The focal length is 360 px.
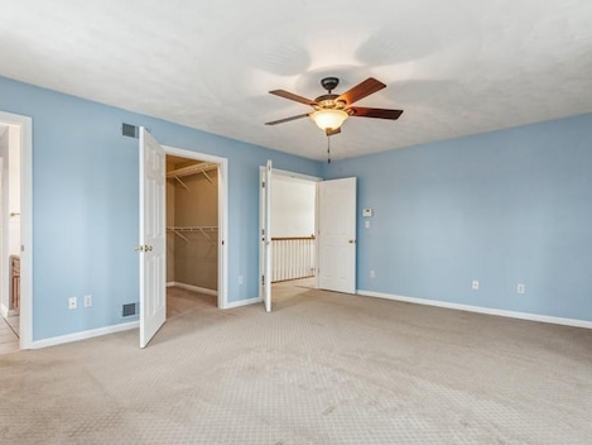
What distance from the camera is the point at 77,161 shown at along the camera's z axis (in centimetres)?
340

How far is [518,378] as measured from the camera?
8.88ft

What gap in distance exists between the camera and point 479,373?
2.78 m

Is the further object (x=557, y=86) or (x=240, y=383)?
(x=557, y=86)

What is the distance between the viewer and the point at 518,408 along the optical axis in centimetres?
223

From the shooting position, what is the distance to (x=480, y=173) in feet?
16.3

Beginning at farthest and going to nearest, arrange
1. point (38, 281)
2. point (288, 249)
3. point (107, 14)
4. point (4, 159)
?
point (288, 249), point (4, 159), point (38, 281), point (107, 14)

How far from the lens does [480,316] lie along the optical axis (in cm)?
463

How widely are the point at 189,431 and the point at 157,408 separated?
350 millimetres

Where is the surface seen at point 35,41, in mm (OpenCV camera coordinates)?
(-1812, -1258, 2405)

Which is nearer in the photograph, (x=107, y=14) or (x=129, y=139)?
(x=107, y=14)

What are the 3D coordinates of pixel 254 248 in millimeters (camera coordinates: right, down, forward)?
(-636, 390, 5280)

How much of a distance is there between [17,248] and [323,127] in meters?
4.34

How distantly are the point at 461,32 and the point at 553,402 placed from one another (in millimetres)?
2465

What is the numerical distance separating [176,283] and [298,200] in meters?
3.36

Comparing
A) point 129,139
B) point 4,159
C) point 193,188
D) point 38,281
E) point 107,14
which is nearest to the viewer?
point 107,14

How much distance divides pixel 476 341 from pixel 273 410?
2.39m

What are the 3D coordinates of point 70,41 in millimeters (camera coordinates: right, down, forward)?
(-1579, -1261, 2425)

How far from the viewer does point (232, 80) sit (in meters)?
3.11

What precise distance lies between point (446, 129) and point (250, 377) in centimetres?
391

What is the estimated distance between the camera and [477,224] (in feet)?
16.3

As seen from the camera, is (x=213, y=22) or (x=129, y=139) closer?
(x=213, y=22)

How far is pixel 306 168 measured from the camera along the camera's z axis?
6388mm
